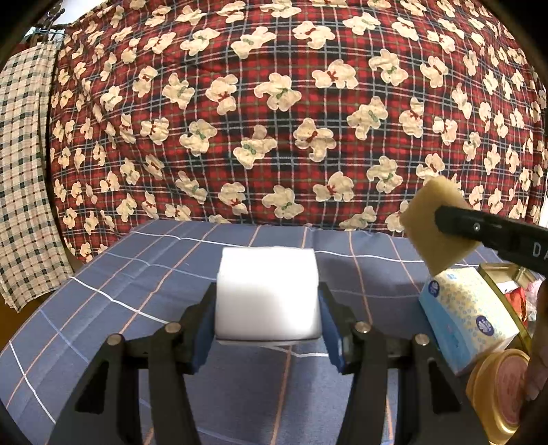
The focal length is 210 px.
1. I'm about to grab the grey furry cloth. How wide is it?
not in view
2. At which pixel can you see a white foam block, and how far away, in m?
(x=267, y=294), 0.103 metres
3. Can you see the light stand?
no
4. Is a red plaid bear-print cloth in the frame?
yes
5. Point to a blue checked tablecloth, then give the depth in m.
(x=137, y=274), 0.267 metres
